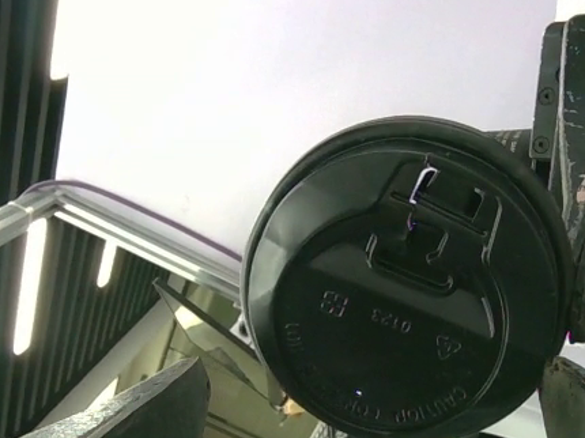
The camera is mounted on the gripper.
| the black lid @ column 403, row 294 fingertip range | 0.8in |
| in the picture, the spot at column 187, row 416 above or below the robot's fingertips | below |
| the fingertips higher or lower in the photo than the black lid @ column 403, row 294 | lower |
